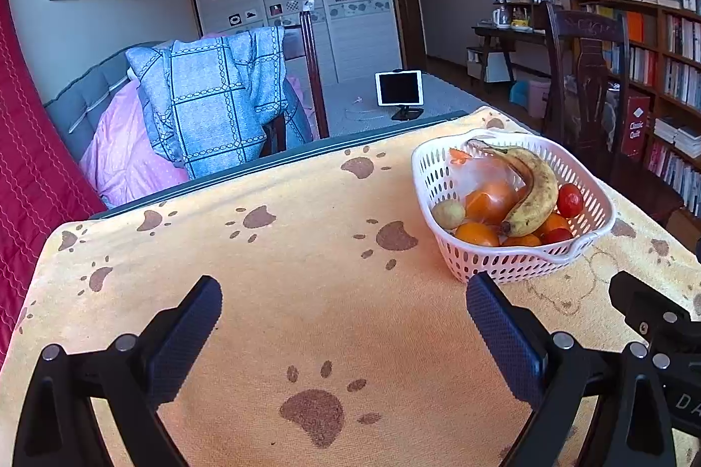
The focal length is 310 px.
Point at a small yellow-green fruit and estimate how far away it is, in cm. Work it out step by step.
Position in the image: (448, 213)
Opposite edges: (438, 202), (460, 224)
Apparent size = √((460 − 438)² + (224 − 202)²) = 31 px
Physical size ≈ 2.7 cm
Distance = focal length × physical size ÷ apparent size = 310 × 2.7 ÷ 31 = 27.0 cm
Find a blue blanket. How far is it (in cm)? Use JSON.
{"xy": [217, 99], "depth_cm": 60.8}
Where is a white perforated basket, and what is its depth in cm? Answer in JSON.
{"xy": [592, 237], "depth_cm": 15.7}
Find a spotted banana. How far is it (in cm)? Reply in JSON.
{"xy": [537, 189], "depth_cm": 22.4}
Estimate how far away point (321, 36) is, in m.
3.346
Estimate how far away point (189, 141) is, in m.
0.592
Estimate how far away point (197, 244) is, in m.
0.331
